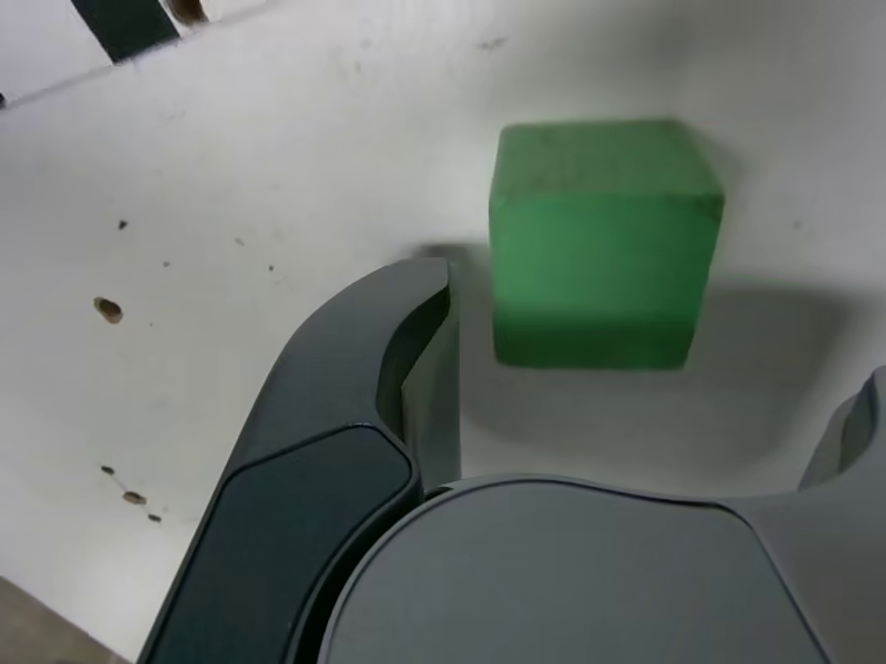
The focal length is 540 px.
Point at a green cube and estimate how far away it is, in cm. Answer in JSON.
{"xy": [607, 208], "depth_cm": 8.9}
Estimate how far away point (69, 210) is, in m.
0.147
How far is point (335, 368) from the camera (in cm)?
8.8
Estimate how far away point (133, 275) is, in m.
0.158
